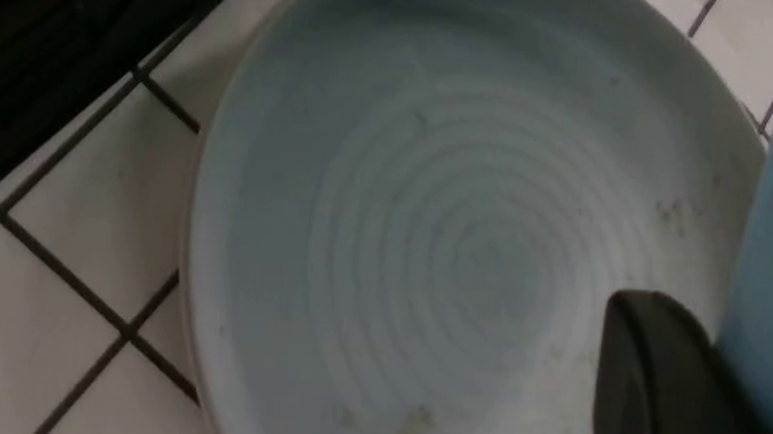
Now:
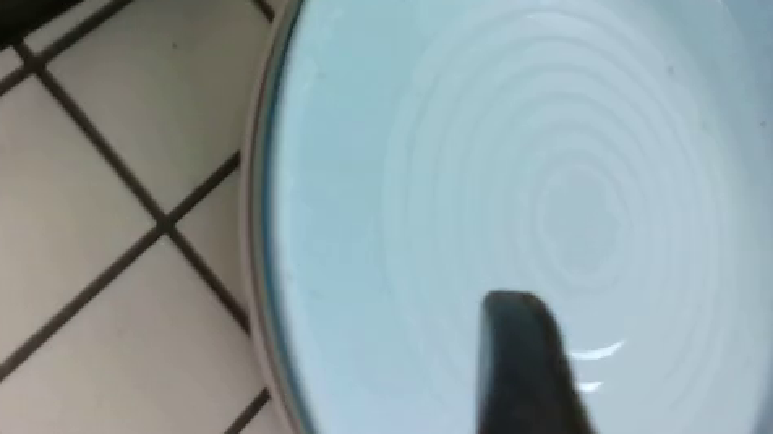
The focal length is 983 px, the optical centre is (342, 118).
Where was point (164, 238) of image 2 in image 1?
[128, 345]
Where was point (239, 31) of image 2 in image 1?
[175, 152]
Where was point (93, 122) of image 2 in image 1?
[54, 254]
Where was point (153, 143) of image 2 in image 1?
[109, 263]
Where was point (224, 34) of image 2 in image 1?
[162, 157]
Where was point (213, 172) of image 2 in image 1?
[165, 279]
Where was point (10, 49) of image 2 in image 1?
out of view
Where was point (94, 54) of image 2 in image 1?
[49, 195]
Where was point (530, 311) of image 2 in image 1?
on the gripper
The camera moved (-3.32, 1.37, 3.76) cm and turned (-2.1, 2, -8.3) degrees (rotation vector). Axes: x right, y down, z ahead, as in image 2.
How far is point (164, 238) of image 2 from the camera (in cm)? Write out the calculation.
Same point in image 1: (128, 345)
Lens distortion: small
Without the rotation = (128, 345) rotated by (2.1, -2, 8.3) degrees = (65, 274)
Parallax in x = 65 - 164 = -99 px
Pixels from centre = 65 - 342 = -277 px
Depth = (focal length · move right - pixels from centre · move ahead) / parallax = (983 · (-3.32) - (-277) · 3.76) / (-99) = (-3263.56 - (-1041.52)) / (-99) = -2222.04 / (-99) = 22.4 cm
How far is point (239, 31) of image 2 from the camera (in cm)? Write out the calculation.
Same point in image 1: (175, 152)
Lens distortion: small
Without the rotation = (175, 152) rotated by (2.1, -2, 8.3) degrees = (139, 89)
Parallax in x = 139 - 239 = -100 px
Pixels from centre = 139 - 342 = -203 px
Depth = (focal length · move right - pixels from centre · move ahead) / parallax = (983 · (-3.32) - (-203) · 3.76) / (-100) = (-3263.56 - (-763.28)) / (-100) = -2500.28 / (-100) = 25.0 cm
